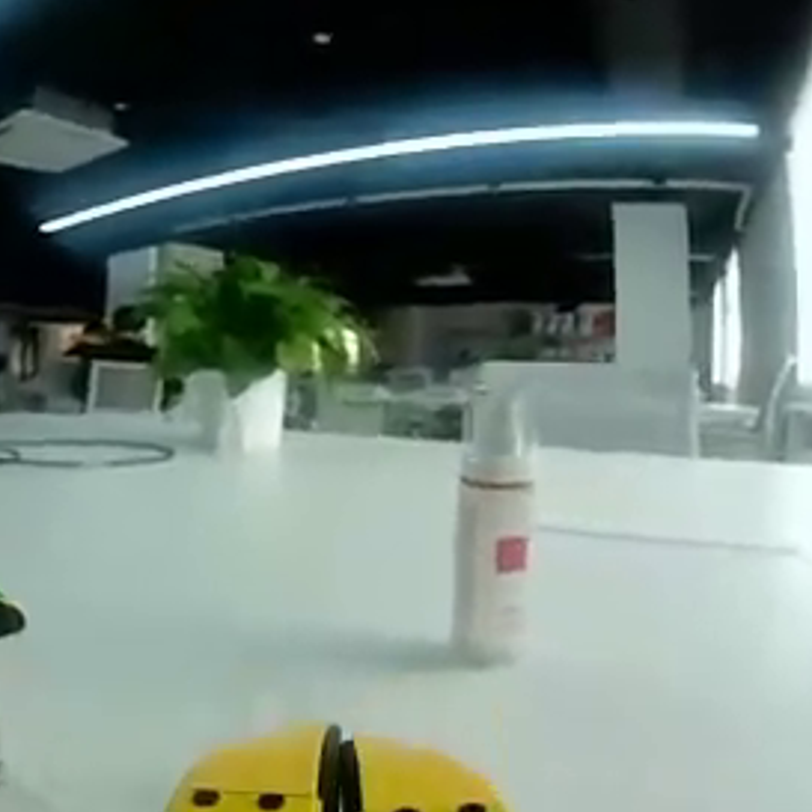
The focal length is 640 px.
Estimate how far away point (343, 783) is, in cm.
8.6
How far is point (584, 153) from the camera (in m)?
3.72
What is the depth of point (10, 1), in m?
2.13
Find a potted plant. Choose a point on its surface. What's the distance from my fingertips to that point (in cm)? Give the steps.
Where the fingertips would meet: at (405, 688), depth ≈ 12.8 cm
Potted plant: at (242, 322), depth ≈ 90.6 cm
Forward = object depth - fingertip depth = 90.6 - 12.8 = 77.8 cm
Right of the fingertips ≈ -17.2 cm
Down from the fingertips ≈ -21.2 cm
Straight-line distance = √(forward² + right² + down²) = √(77.8² + (-17.2)² + (-21.2)²) = 82.5 cm
